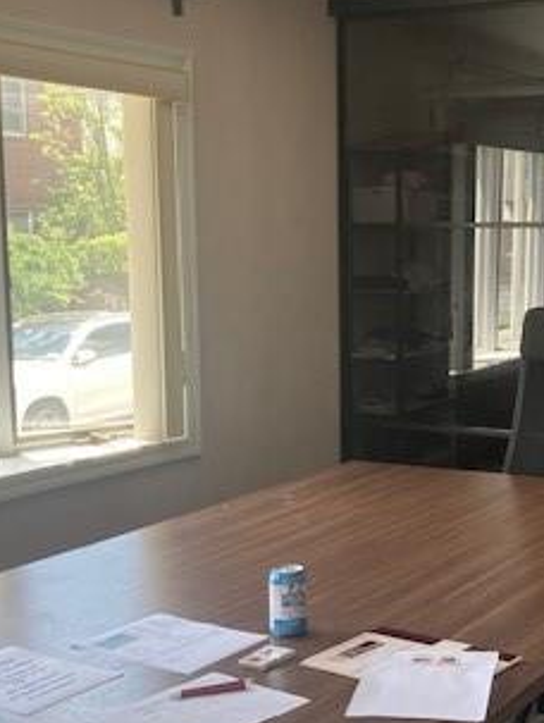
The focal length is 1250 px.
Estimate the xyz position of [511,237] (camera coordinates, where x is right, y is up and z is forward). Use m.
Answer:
(0.86, 0.44, 4.47)

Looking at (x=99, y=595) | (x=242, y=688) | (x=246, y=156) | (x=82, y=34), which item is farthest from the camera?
(x=246, y=156)

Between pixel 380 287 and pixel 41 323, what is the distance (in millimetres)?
1560

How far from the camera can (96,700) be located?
190cm

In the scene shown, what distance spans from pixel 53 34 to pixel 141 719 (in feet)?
7.28

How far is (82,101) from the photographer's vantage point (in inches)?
148

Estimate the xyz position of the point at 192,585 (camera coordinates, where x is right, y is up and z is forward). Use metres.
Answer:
(-0.16, -0.46, 2.55)

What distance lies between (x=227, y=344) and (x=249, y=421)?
296mm

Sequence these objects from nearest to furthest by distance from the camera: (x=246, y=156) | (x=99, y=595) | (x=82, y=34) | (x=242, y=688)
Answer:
(x=242, y=688) → (x=99, y=595) → (x=82, y=34) → (x=246, y=156)

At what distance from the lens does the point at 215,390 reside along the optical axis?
13.9 ft

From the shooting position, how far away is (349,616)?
232 centimetres

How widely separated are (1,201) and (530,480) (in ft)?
5.46

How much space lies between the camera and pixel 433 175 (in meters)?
4.64

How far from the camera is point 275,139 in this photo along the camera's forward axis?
447 cm

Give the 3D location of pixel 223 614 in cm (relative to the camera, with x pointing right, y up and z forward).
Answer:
(-9, -47, 234)

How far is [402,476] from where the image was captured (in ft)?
12.0

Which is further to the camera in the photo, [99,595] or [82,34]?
[82,34]

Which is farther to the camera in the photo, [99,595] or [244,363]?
[244,363]

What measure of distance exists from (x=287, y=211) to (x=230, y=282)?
16.8 inches

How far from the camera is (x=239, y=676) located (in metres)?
2.01

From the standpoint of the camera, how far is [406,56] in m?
4.64

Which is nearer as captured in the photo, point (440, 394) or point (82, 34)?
point (82, 34)

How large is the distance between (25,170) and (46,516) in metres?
0.96
